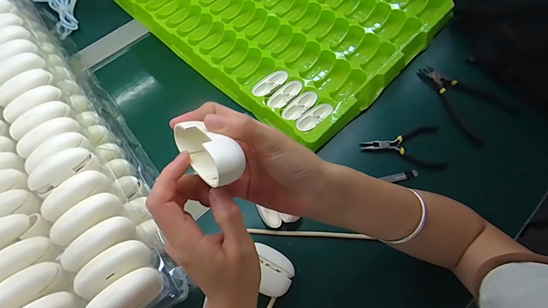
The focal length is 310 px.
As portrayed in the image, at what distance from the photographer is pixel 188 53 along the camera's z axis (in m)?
0.529

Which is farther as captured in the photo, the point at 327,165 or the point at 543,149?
the point at 543,149

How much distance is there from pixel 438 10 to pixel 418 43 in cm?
7.3

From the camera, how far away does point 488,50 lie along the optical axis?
21.75 inches

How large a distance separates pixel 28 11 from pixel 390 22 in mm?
600

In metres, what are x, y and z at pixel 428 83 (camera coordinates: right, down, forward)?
(0.251, -0.114, 0.507)

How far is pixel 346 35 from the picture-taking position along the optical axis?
0.547 meters

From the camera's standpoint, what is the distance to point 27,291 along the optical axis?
0.288 m

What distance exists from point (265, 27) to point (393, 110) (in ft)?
0.948

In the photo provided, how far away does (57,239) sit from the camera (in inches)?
12.26

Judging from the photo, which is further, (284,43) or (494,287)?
(284,43)

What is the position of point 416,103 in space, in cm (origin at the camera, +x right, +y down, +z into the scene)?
(24.7, -8.8, 54.3)

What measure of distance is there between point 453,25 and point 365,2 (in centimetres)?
16.2

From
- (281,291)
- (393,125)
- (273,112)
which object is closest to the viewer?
(281,291)

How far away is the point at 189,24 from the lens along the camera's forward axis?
1.861 feet

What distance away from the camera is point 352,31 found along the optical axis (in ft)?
1.775

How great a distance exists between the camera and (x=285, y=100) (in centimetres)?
47.7

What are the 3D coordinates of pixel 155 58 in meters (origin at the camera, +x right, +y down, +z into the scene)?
(-0.375, -0.301, 0.988)

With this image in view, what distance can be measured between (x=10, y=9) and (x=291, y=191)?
1.692 ft

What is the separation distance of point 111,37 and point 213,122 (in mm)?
493

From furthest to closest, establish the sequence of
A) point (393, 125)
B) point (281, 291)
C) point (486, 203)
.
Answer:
point (393, 125)
point (486, 203)
point (281, 291)

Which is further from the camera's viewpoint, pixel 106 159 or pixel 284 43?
pixel 284 43

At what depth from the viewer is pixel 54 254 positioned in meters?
0.312
